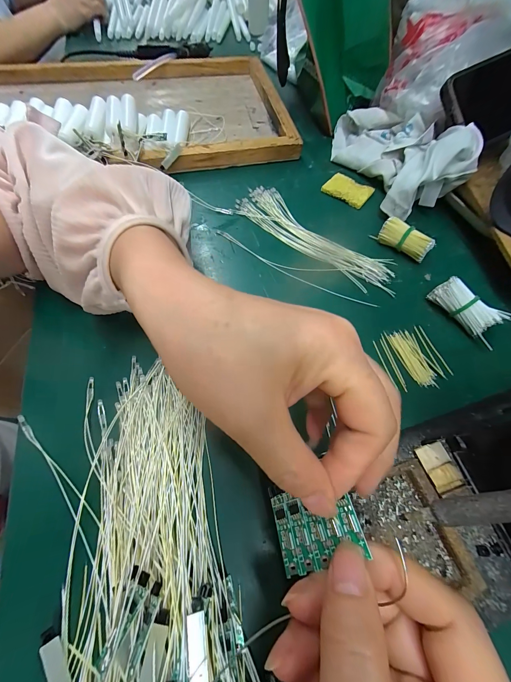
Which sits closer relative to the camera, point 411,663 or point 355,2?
point 411,663

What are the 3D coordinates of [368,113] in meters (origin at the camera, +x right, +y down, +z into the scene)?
(0.150, -0.299, 0.334)

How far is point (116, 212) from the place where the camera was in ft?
0.487

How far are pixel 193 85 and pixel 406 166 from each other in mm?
411

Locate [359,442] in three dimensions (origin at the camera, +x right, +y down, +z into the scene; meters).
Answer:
(0.042, 0.040, 0.101)

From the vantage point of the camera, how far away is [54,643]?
13.2cm

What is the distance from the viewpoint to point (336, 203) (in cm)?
30.7

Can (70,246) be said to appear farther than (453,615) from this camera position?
Yes

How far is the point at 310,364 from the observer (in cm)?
9.7

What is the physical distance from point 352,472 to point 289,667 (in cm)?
7.3

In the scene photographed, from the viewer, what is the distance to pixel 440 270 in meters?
0.262

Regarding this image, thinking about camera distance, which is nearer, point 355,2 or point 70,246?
point 70,246

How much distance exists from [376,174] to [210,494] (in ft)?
1.256

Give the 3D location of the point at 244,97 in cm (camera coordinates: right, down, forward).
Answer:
(-1.9, -40.4, 42.1)

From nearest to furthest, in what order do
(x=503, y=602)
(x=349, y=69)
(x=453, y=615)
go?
(x=453, y=615) < (x=503, y=602) < (x=349, y=69)

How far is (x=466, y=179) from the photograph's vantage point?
0.859ft

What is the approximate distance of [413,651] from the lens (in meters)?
0.094

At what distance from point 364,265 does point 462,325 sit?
0.102 meters

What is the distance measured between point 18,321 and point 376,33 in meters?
0.940

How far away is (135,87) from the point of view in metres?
0.428

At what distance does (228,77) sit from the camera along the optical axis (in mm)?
456

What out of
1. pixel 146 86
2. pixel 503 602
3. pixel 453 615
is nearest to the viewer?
pixel 453 615

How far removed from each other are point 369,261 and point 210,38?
670 millimetres
